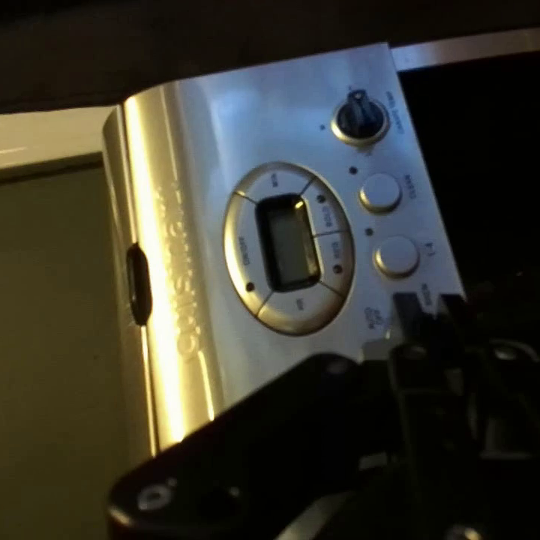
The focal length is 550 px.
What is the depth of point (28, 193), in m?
0.456
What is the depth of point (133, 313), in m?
0.205
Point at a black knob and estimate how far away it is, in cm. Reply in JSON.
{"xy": [359, 118], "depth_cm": 20.4}
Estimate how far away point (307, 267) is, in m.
0.191
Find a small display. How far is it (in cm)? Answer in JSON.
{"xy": [286, 238], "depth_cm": 19.6}
